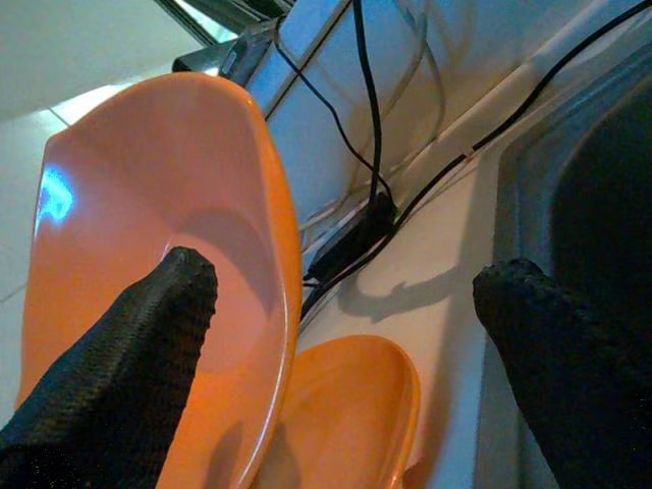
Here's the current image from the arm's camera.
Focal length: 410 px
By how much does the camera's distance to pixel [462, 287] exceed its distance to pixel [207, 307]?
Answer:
14.6cm
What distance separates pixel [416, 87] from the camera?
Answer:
40.1cm
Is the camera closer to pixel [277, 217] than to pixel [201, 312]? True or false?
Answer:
false
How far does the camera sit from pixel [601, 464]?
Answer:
6.1cm
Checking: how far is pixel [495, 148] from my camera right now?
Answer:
35.4cm
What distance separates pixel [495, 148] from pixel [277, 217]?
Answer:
28.9cm
